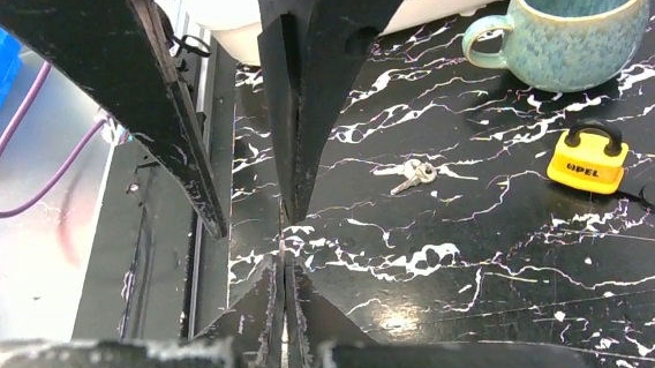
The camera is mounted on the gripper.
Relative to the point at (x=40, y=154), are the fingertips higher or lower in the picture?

lower

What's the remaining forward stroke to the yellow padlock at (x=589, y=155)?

6.2 inches

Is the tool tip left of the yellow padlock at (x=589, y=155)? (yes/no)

yes

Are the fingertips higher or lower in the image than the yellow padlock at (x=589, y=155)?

lower

